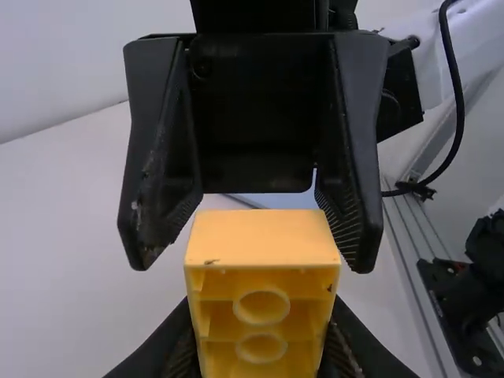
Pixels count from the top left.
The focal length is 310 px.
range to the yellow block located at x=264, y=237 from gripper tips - 33 mm
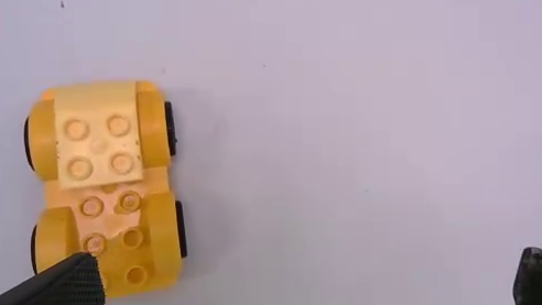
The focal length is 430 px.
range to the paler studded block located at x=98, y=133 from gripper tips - 122 mm
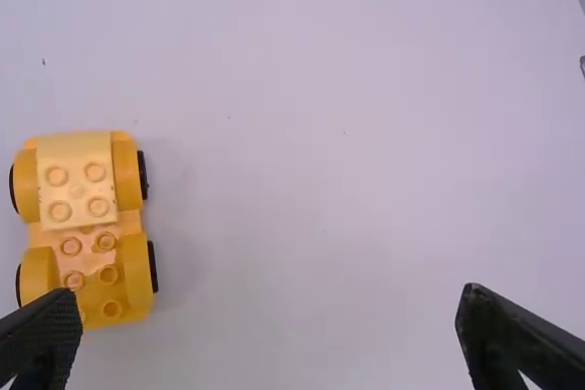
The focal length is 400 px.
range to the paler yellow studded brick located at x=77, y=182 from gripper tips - 121 mm
